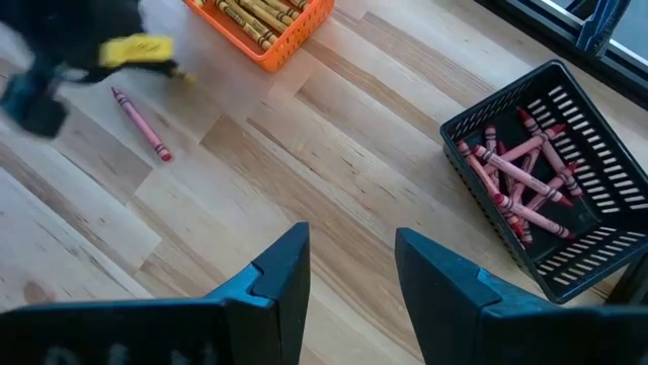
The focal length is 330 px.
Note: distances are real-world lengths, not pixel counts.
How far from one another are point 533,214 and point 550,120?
85 mm

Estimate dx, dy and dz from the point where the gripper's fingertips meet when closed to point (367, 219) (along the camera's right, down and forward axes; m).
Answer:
(0.023, 0.014, 0.188)

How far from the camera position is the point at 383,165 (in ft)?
0.994

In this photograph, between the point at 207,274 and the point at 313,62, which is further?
the point at 313,62

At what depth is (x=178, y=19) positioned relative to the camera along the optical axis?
328mm

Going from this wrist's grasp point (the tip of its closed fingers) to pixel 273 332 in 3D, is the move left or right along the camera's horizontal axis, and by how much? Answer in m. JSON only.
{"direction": "left", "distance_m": 0.021}

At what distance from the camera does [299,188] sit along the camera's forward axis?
0.991ft

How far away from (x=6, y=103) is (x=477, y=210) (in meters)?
0.379

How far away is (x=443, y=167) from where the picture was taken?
30.1 cm

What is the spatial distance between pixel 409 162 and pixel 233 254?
0.181 meters

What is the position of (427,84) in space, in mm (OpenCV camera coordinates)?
(93, -94, 312)

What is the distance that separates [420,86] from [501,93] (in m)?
0.078

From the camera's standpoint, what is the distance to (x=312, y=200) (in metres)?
0.300

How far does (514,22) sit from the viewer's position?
316 millimetres

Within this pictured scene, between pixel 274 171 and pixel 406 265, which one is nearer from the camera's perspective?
pixel 406 265

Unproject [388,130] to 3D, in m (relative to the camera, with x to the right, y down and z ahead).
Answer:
(0.055, -0.050, 0.307)

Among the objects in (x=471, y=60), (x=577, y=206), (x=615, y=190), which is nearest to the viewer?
(x=615, y=190)

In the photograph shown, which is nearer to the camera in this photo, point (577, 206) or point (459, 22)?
point (577, 206)

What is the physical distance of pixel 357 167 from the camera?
0.303m

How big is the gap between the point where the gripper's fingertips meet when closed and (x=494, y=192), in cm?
20.0

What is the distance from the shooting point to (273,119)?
31.2cm

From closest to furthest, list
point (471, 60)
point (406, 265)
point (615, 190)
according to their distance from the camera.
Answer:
point (406, 265) → point (615, 190) → point (471, 60)

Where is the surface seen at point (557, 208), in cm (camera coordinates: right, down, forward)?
(20.0, 2.2, 28.7)

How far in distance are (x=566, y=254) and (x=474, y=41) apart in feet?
0.693

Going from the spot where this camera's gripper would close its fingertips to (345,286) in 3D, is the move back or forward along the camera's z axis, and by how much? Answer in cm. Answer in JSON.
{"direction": "forward", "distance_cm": 18.0}

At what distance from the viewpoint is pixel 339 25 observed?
323 mm

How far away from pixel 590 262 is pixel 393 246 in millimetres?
150
